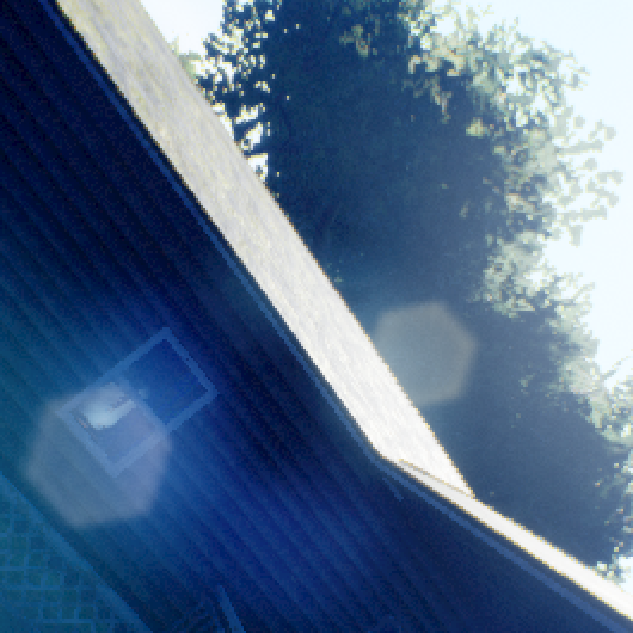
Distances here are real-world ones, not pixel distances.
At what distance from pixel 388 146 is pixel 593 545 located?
22.8 meters

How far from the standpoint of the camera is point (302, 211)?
162 ft

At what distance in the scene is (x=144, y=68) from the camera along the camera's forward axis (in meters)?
9.34

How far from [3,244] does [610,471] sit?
40208mm

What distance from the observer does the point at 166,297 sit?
8.76 m

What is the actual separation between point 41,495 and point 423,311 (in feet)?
128

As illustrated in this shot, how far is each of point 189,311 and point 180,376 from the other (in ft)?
32.9

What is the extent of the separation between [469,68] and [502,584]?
43203 mm

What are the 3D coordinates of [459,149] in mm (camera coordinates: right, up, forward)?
(7068, 8080, 39545)

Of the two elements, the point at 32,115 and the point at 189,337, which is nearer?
the point at 32,115

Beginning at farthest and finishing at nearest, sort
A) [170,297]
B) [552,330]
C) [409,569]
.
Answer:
1. [552,330]
2. [409,569]
3. [170,297]

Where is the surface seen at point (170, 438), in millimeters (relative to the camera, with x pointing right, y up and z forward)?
(-1739, -1479, 8930)

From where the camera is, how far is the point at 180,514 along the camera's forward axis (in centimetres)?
905

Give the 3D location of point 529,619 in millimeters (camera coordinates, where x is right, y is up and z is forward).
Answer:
(2163, -3109, 7589)

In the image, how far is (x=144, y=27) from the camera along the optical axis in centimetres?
1184

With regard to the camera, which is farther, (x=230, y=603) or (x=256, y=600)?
(x=256, y=600)

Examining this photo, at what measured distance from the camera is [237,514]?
930cm

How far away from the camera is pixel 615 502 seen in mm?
41897

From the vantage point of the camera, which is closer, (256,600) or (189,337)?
(189,337)

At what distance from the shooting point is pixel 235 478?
30.3 feet

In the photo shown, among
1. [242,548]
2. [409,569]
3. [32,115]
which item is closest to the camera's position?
[32,115]

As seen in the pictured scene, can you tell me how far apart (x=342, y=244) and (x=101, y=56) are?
4652 cm

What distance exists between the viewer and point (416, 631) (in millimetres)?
10341
